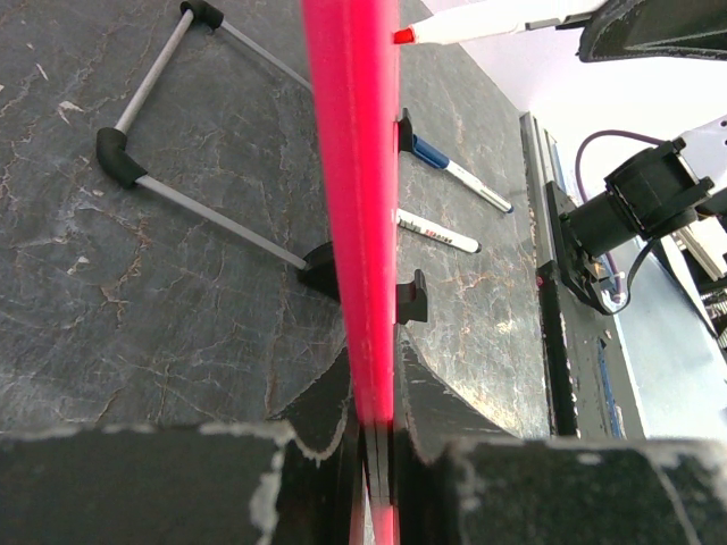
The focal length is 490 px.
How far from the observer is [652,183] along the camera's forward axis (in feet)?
1.568

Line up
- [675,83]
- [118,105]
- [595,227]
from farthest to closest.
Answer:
[675,83], [595,227], [118,105]

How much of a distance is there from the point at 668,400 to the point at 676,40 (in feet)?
1.729

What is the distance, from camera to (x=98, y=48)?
22.6 centimetres

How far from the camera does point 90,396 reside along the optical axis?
154mm

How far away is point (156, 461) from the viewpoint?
0.106 feet

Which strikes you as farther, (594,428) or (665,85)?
(665,85)

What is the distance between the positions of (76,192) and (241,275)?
0.226 ft

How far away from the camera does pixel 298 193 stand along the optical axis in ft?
0.897

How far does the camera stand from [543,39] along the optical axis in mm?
717

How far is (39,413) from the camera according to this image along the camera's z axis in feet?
0.469

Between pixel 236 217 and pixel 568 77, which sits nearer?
pixel 236 217

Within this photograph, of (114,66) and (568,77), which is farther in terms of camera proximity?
(568,77)

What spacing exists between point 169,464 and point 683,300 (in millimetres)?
1082

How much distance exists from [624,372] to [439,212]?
10.61 inches

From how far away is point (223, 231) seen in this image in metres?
0.224

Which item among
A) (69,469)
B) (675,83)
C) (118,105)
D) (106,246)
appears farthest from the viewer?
(675,83)

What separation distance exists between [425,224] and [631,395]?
29.0cm

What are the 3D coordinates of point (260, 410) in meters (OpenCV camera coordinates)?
(-0.039, 0.053, 0.191)

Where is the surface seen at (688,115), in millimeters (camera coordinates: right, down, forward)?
(519, -251, 756)

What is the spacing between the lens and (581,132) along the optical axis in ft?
2.647

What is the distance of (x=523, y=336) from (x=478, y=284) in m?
0.056

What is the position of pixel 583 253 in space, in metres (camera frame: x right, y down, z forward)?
(0.248, -0.021, 0.543)
